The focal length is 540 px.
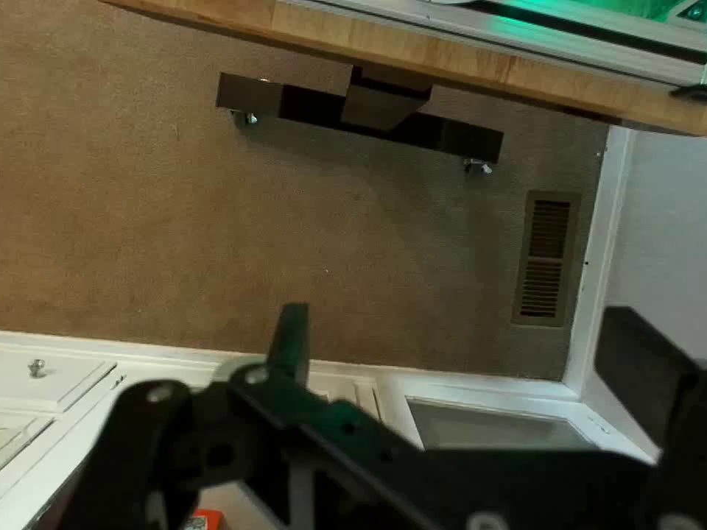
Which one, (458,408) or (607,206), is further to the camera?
(607,206)

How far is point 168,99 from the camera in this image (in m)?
1.133

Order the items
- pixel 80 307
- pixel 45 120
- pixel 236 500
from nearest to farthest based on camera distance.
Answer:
1. pixel 236 500
2. pixel 45 120
3. pixel 80 307

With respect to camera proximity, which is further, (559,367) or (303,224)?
(559,367)

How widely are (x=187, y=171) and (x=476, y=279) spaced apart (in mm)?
702

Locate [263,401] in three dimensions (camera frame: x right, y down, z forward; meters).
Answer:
(-0.018, 0.027, 0.106)

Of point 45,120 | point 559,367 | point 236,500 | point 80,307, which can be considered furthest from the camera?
point 559,367

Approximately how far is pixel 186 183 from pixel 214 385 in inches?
44.12

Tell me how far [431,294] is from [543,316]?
287mm

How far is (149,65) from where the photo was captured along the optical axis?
111.7 cm

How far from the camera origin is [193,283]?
121.5 centimetres

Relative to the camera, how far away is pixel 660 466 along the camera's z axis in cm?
8.2

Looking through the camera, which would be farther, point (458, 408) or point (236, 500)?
point (458, 408)

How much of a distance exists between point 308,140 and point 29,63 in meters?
0.581

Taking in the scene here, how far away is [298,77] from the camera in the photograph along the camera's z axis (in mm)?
1153

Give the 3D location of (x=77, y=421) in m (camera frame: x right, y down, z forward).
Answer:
(-0.460, 0.261, 0.897)

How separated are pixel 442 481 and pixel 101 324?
1273mm

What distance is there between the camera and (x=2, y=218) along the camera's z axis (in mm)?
1141

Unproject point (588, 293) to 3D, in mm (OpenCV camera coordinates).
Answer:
(565, 69, 1308)

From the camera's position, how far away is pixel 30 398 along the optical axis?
94.7 cm

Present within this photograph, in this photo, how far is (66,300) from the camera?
3.901 ft

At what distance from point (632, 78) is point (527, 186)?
68.6 centimetres

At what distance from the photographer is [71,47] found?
1.094 m
